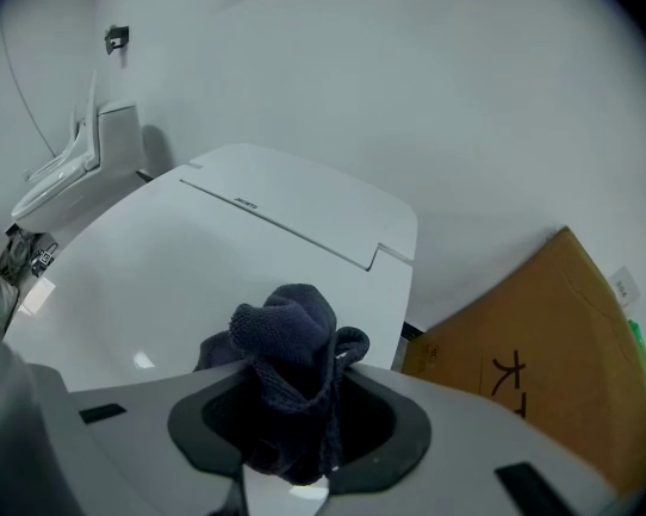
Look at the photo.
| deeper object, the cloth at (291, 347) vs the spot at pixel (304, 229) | spot at pixel (304, 229) |
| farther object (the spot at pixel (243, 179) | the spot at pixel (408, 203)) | spot at pixel (408, 203) |
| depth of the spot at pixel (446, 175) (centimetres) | 33 |
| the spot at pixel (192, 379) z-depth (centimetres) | 6 |
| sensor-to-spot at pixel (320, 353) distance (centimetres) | 9 |
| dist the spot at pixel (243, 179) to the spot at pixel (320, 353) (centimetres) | 25 |
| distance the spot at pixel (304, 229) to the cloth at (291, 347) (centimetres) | 14 |
